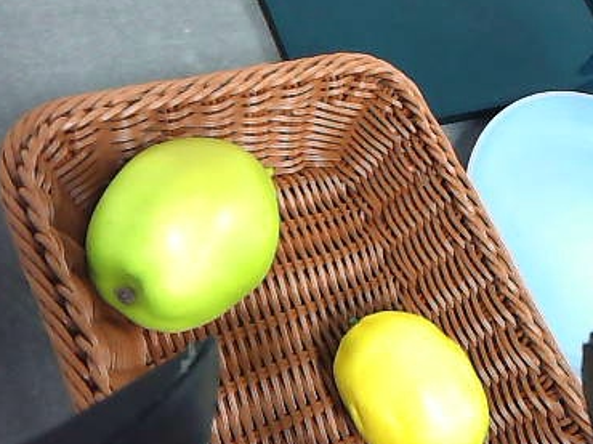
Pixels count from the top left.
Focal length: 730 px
### If the photo is trimmed a little at a time from the bottom, which of the lemon or the green apple gets cut off first?
the lemon

### Starting at the green apple and applying the offset to the lemon twice, on which side of the lemon do you land, left or right?
right

### If I push the green apple from its right side, will it move away from the centre or toward the centre of the photo?
away from the centre

### If a banner gradually covered the image from the bottom up, which of the lemon or the green apple would be hidden first?
the lemon

